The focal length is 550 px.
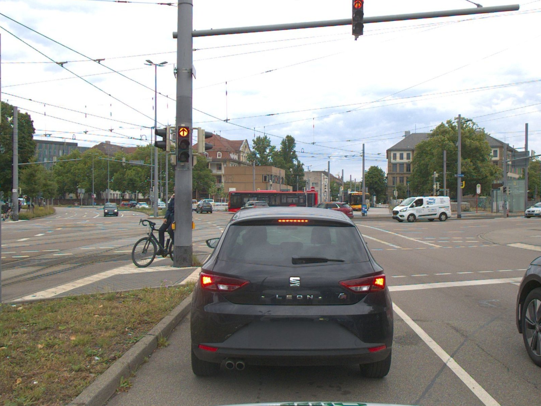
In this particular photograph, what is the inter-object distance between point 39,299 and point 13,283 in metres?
2.81

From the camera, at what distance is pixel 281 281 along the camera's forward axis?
4.15 meters

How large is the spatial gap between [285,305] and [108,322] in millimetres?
3146

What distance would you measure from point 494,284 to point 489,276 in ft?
4.32

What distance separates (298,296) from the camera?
13.7 ft

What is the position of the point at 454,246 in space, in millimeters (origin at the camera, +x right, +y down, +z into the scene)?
(7128, 1613, 20897)

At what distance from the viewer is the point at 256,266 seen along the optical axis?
4.15 metres

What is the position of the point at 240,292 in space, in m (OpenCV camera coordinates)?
(-0.23, 0.65, 4.20)

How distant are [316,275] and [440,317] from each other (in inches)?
149

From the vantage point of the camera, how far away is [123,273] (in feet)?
39.6

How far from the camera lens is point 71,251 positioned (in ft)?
60.6

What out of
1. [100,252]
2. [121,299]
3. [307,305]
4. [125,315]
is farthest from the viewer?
[100,252]

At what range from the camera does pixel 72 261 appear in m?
15.3

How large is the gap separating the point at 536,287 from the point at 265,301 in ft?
10.1

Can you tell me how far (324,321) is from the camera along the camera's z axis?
13.6 ft

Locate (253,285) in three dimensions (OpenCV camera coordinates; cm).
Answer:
(-13, 60, 414)

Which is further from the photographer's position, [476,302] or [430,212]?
[430,212]

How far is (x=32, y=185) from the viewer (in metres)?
63.5

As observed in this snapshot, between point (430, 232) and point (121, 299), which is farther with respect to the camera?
point (430, 232)

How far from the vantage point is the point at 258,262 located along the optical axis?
4235 mm

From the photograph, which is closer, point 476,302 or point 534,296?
point 534,296

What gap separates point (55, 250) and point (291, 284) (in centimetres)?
1634

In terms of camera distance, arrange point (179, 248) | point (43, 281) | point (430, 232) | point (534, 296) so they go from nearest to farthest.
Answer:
point (534, 296) → point (43, 281) → point (179, 248) → point (430, 232)
